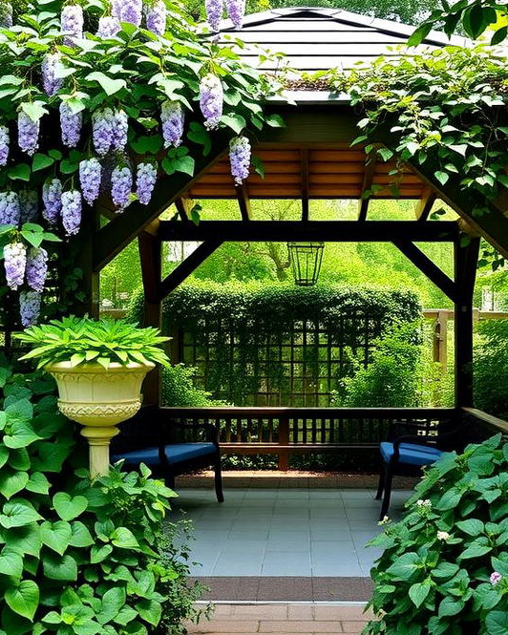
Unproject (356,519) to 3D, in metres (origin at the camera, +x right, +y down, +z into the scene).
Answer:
(0.77, 1.51, 6.02)

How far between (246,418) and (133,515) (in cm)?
470

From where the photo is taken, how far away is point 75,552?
312 centimetres

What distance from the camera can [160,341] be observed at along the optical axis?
3.48 metres

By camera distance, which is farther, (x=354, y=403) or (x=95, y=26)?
(x=354, y=403)

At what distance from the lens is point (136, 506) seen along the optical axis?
3.33m

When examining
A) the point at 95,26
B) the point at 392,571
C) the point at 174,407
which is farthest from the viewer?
the point at 174,407

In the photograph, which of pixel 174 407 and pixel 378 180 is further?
pixel 174 407

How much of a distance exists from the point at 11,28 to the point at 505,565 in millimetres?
3272

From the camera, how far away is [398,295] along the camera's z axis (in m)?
8.49

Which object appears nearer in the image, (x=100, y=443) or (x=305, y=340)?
(x=100, y=443)

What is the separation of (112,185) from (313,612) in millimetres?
2307

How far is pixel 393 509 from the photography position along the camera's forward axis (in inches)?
247

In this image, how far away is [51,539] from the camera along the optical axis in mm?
3020

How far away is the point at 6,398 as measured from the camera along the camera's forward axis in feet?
11.6

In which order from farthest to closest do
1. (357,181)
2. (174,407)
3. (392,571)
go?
1. (174,407)
2. (357,181)
3. (392,571)

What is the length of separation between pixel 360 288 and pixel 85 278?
4853 millimetres

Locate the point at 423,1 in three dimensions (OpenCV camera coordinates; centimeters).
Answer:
(361, -673, 1648)

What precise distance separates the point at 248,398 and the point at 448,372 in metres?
2.23

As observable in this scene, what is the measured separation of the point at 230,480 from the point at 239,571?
282 centimetres

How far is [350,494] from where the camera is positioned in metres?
7.03

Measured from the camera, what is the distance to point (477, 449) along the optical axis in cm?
368

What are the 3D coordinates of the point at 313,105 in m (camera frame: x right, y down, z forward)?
(0.31, -1.12, 4.13)
